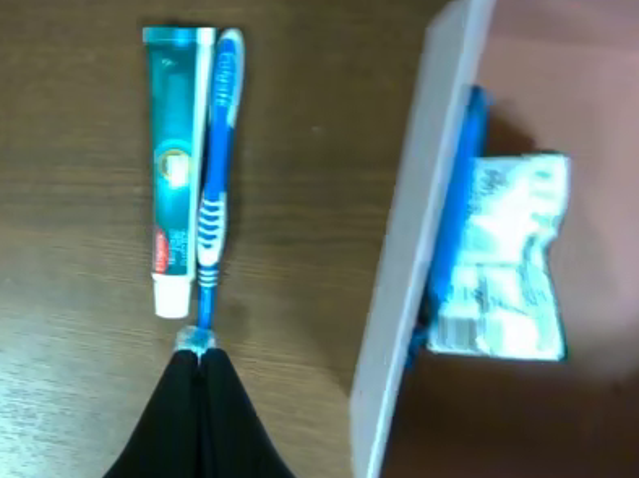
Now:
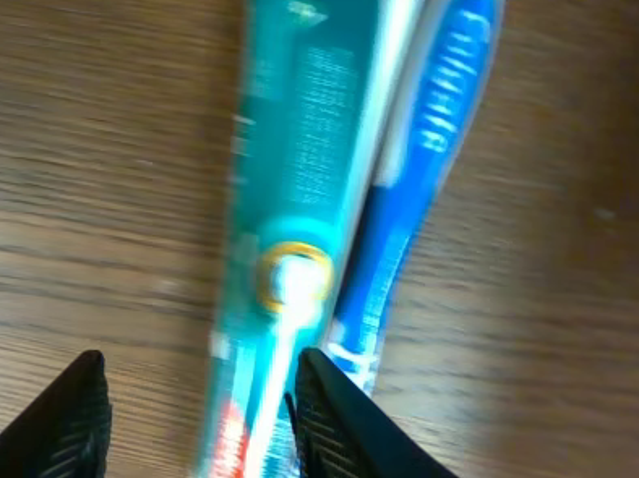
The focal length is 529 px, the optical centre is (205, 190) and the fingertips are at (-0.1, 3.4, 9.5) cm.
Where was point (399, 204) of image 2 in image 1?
[219, 132]
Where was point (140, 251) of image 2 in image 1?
[123, 176]
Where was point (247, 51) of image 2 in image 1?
[149, 80]
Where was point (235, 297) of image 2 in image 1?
[158, 183]
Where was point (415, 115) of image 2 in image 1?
[215, 94]
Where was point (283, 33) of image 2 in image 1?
[161, 71]
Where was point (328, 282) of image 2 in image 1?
[194, 168]
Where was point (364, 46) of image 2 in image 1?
[191, 71]
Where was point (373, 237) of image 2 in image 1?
[211, 148]
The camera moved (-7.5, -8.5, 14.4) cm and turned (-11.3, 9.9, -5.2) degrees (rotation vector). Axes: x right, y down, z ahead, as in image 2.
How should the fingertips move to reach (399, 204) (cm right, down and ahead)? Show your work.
Same point in image 1: (219, 132)
Lens distortion: small
Corrected for the turn = (219, 132) rotated by (11.3, -9.9, 5.2) degrees = (136, 19)
Disparity in x = 136 - 399 = -263 px
Pixels from centre = 136 - 205 = -69 px
Depth = (focal length * move right - pixels from centre * move ahead) / disparity = (529 * (-7.5) - (-69) * 14.4) / (-263) = (-3967.5 - (-993.6)) / (-263) = -2973.9 / (-263) = 11.3 cm
Right of the camera = (x - centre x) * depth / focal length = (399 - 205) * 11.3 / 529 = 4.1 cm
Down from the camera = (y - centre y) * depth / focal length = (204 - 190) * 11.3 / 529 = 0.3 cm
Offset = (right, down, depth) - fingertips = (4.1, 0.3, 11.3) - (-0.1, 3.4, 9.5) = (4.2, -3.1, 1.8) cm
Would the fingertips close on that exact spot? no
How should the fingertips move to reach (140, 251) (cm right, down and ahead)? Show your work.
Same point in image 1: (123, 176)
Lens distortion: small
Corrected for the turn = (123, 176) rotated by (11.3, -9.9, 5.2) degrees = (29, 54)
Disparity in y = 54 - 251 = -197 px
Pixels from centre = 54 - 190 = -136 px
Depth = (focal length * move down - pixels from centre * move ahead) / disparity = (529 * (-8.5) - (-136) * 14.4) / (-197) = (-4496.5 - (-1958.4)) / (-197) = -2538.1 / (-197) = 12.9 cm
Right of the camera = (x - centre x) * depth / focal length = (140 - 205) * 12.9 / 529 = -1.6 cm
Down from the camera = (y - centre y) * depth / focal length = (251 - 190) * 12.9 / 529 = 1.5 cm
Offset = (right, down, depth) - fingertips = (-1.6, 1.5, 12.9) - (-0.1, 3.4, 9.5) = (-1.5, -1.9, 3.4) cm
Would the fingertips close on that exact spot? no
